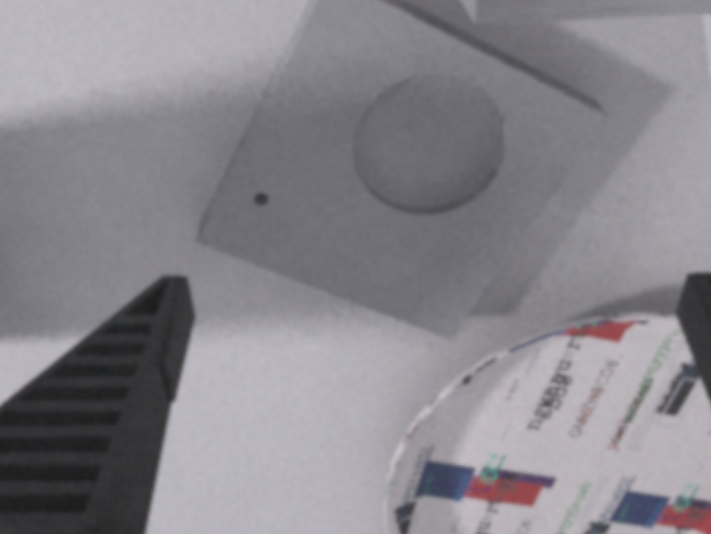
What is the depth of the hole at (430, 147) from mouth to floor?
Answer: 0.5cm
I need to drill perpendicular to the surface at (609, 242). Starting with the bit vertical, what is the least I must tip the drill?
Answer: 0°
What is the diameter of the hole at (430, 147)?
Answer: 4.8cm
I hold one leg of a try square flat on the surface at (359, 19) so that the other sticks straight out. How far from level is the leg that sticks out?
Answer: 90°
